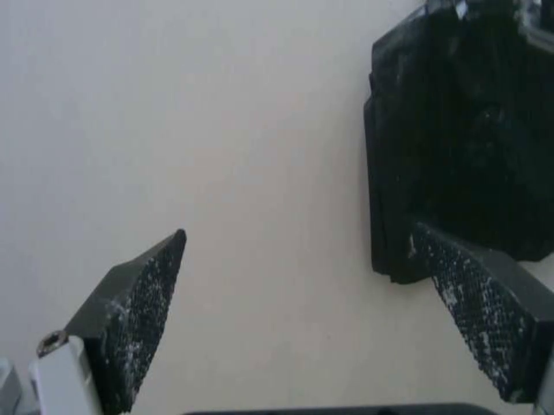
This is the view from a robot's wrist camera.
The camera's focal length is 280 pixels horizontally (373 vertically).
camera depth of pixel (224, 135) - 354mm
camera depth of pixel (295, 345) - 377mm
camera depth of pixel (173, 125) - 351mm
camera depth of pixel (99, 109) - 358mm
